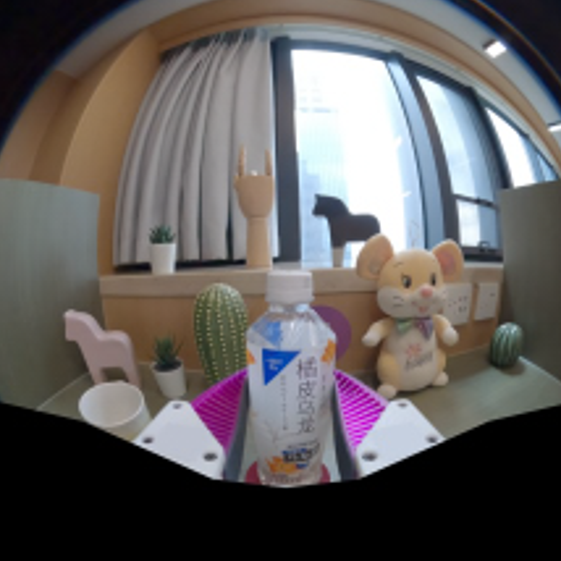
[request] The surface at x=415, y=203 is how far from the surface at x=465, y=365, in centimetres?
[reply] Approximately 93.7 centimetres.
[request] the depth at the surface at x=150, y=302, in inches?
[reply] 16.1 inches, roughly.
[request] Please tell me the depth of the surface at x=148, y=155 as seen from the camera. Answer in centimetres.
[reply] It's roughly 62.0 centimetres from the lens.
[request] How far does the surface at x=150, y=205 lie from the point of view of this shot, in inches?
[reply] 24.0 inches from the camera.
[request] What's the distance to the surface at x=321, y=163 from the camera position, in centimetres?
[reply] That's 94.5 centimetres.
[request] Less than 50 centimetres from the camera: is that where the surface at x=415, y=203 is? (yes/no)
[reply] no
